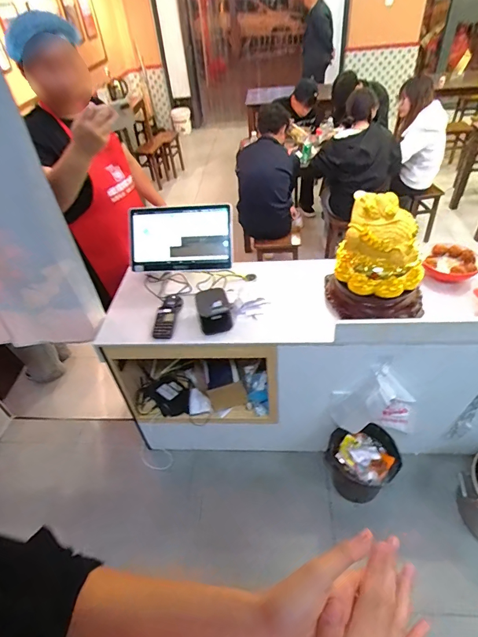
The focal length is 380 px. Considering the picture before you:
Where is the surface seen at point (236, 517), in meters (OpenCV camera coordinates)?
(-0.012, 0.884, 1.664)

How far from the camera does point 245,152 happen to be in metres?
2.315

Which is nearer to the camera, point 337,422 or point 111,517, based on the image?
point 337,422

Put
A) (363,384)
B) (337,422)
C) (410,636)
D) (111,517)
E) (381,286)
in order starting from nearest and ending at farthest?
(410,636)
(381,286)
(363,384)
(337,422)
(111,517)

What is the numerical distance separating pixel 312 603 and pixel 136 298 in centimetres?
128.9

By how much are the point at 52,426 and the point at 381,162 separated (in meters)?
2.403

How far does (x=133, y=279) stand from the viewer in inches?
57.05

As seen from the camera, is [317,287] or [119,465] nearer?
[317,287]

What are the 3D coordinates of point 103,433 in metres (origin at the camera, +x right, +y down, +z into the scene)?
(-0.646, 0.552, 1.796)

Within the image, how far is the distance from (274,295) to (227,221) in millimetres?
347

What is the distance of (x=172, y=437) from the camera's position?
1.750m

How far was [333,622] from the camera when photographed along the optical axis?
0.339 m

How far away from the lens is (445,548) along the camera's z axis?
1.429 m

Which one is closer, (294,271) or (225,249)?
(225,249)

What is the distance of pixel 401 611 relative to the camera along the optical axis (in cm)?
38.4

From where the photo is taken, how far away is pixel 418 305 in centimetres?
124.0

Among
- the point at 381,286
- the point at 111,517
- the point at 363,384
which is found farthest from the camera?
the point at 111,517

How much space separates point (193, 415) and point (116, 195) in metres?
0.963

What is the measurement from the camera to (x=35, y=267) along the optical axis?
1215 millimetres

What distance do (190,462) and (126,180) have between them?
1.282 m

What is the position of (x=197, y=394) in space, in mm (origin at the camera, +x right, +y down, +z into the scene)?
(-169, 312, 1537)

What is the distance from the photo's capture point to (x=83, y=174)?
1.120 meters

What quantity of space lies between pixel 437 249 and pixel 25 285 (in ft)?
4.859
